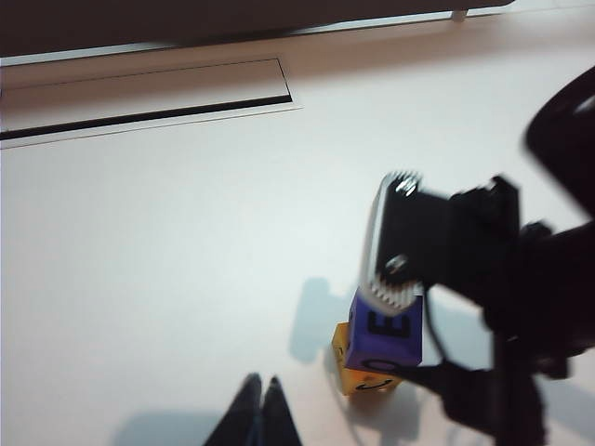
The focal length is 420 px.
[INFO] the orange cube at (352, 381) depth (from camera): 35 cm.
